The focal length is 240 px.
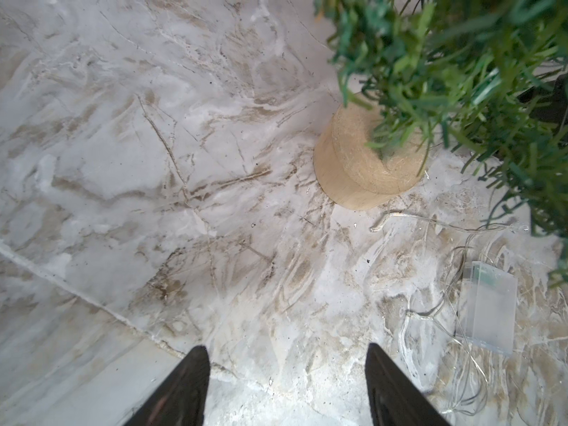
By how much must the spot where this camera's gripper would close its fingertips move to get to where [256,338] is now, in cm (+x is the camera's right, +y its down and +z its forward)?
(-2.6, 4.8, 10.9)

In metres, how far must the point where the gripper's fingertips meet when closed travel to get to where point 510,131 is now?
0.13

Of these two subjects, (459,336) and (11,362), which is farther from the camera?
(459,336)

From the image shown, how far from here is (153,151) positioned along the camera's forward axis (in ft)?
0.72

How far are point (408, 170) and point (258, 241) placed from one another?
0.15 meters

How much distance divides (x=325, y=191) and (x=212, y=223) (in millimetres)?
114

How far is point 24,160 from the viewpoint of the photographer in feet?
0.65

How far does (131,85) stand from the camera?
230 mm

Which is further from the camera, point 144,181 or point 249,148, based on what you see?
point 249,148

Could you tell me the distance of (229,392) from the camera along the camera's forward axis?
0.624 ft

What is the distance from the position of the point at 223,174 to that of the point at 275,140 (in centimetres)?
6.2

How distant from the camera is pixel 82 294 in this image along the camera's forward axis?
186 millimetres

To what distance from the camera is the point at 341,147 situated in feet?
0.66

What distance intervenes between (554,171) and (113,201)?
0.881 ft

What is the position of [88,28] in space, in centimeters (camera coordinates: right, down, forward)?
(-18.3, -16.2, 23.3)

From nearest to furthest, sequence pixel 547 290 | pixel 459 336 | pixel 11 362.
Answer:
pixel 11 362 → pixel 459 336 → pixel 547 290

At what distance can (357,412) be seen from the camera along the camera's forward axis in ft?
0.67

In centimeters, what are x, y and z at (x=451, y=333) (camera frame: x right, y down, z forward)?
(17.3, 11.6, 23.9)

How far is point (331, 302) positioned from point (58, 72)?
0.31 metres

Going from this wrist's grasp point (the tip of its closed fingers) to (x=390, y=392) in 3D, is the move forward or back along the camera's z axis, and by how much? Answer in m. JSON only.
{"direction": "back", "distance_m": 0.026}

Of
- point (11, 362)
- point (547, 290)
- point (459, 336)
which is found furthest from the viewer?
point (547, 290)

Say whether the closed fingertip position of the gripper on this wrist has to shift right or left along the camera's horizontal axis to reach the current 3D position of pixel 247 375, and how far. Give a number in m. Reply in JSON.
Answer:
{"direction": "left", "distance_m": 0.032}

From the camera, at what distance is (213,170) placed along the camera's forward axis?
228 mm

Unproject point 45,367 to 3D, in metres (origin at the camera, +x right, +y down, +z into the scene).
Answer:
(-0.173, 0.105, 0.172)

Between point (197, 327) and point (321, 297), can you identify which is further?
point (321, 297)

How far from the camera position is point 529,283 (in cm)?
27.2

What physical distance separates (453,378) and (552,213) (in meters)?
0.23
